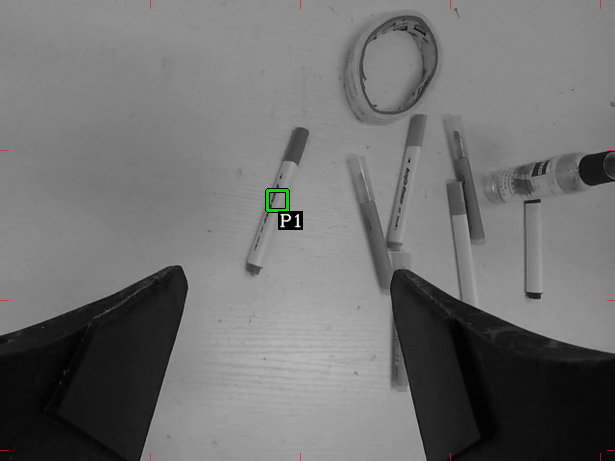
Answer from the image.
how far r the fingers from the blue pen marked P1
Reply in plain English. Straight-line range from the fingertips to the blue pen marked P1: 156 mm.
